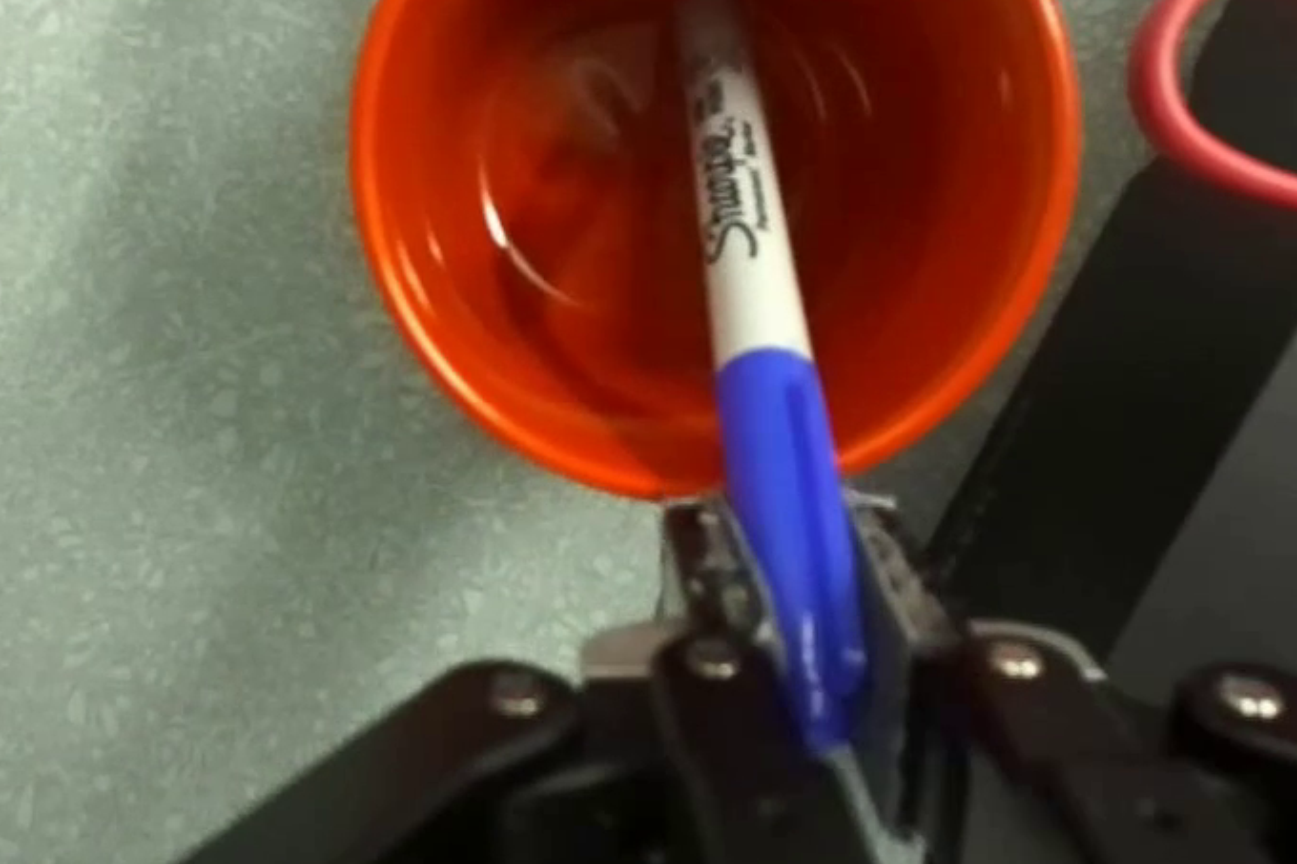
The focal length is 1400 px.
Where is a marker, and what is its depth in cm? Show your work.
Position in the image: (771, 405)
Endpoints: (715, 377), (810, 358)
Size in the image = √((810 - 715)² + (377 - 358)²) = 97 px
Actual size ≈ 1.2 cm
Distance = focal length · actual size / size in the image = 1400 · 1.2 / 97 = 17.3 cm
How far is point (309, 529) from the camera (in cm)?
27.0
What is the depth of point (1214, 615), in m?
0.19
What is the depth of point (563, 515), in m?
0.27
